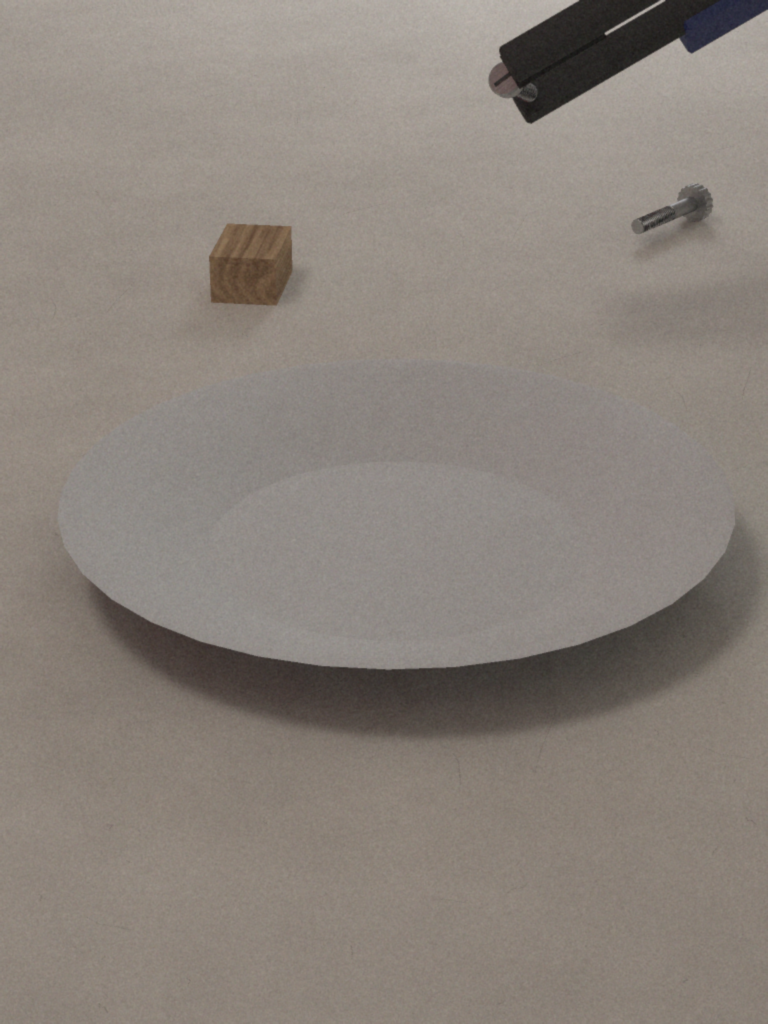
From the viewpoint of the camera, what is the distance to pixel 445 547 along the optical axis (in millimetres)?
677

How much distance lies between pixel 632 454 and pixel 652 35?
6.46 inches

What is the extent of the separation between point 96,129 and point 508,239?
0.216 meters

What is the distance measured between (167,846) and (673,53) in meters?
0.659

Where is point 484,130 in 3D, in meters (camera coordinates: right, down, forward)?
(0.043, -0.163, 1.018)

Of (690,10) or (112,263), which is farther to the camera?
(112,263)

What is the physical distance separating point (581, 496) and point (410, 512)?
5.0 cm

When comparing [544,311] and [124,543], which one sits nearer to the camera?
[124,543]

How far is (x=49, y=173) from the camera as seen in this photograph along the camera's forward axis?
973 mm

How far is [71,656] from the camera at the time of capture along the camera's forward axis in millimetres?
633

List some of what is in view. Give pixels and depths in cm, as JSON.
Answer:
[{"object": "bolt", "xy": [508, 85], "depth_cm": 76.7}]

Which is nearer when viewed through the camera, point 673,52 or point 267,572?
point 267,572

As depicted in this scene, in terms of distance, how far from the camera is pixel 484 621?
2.100 feet

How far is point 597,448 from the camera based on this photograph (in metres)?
0.713

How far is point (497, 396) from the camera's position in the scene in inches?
29.13

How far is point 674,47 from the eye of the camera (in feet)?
3.692

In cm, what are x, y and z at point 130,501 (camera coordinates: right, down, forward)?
(-7.2, -0.3, 68.3)

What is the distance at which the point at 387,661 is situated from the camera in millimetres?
593
